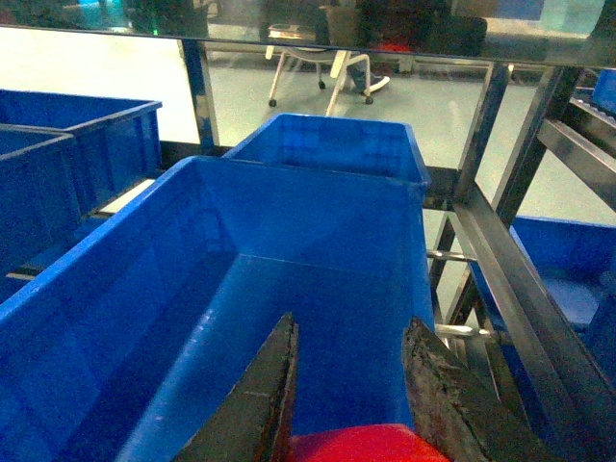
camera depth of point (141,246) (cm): 44.1
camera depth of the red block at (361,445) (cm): 7.2
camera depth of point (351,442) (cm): 7.3
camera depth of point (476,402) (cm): 6.9
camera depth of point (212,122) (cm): 96.3
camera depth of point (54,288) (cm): 31.8
